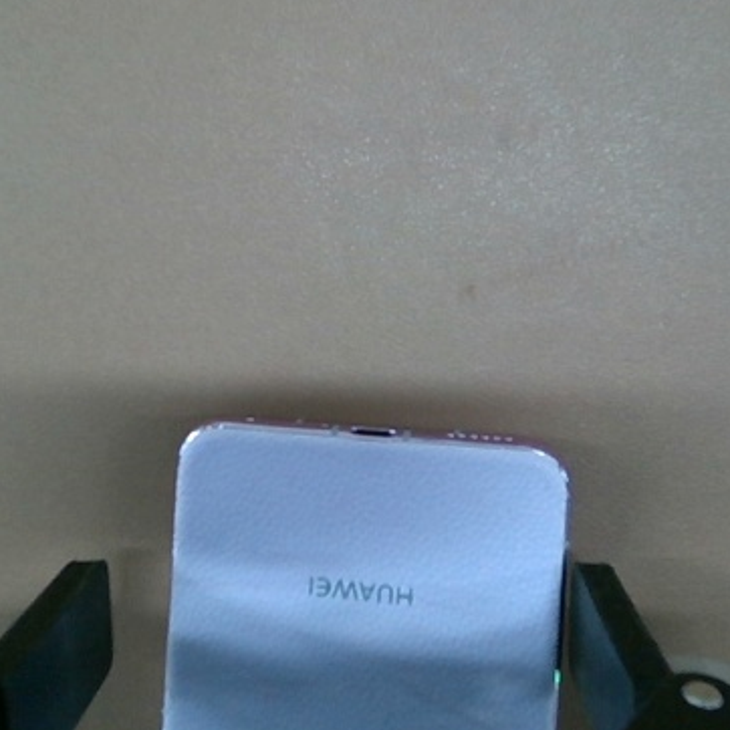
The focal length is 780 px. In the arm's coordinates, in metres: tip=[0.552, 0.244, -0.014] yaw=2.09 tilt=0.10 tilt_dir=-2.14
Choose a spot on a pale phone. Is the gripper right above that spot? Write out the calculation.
Pale phone: at (368, 603)
Where the gripper would land: (340, 580)
Error right in the image ≈ 0.007 m
Error up in the image ≈ 0.003 m
Image right, in the arm's axes = (cos(yaw), sin(yaw)) = (cos(2.09), sin(2.09)) = (-0.496, 0.868)
Image up, in the arm's axes = (-sin(yaw), cos(yaw)) = (-0.868, -0.496)
Move = error right × image right + error up × image up = 0.007 × (-0.496, 0.868) + 0.003 × (-0.868, -0.496) = (-0.006, 0.005) m
Goal = tip + move = (0.552, 0.244) + (-0.006, 0.005) = (0.546, 0.249) m
Length of the move = √((-0.006)² + 0.005²) = 0.008 m
Lined up (within 0.02 m)? 0.008 < 0.02, so yes
